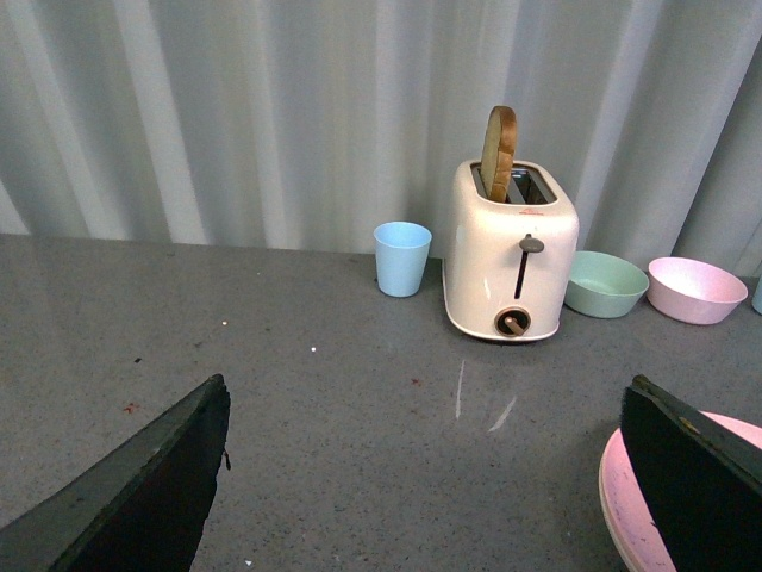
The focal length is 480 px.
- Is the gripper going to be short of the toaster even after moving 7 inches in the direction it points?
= Yes
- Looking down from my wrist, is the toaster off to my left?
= No
